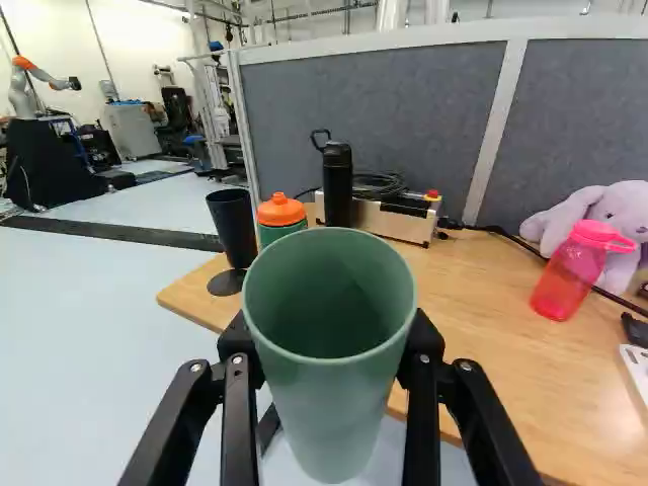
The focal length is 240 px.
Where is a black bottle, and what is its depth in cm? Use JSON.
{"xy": [337, 182], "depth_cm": 54.9}
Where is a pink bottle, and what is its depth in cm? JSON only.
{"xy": [575, 271], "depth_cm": 36.5}
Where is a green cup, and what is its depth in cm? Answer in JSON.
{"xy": [328, 400], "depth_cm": 9.1}
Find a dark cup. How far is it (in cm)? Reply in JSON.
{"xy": [235, 228], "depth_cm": 46.9}
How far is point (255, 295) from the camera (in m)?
0.113
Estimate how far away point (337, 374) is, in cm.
8.1
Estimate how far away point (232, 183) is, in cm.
336.4
